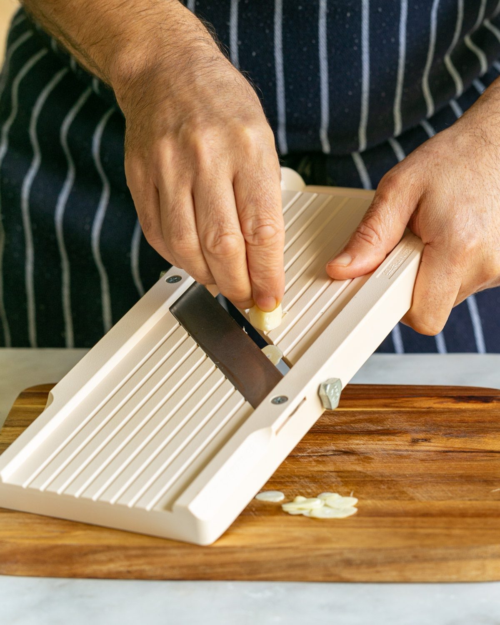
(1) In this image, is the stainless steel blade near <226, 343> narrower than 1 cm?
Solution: no
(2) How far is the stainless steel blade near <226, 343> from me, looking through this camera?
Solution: 626 mm
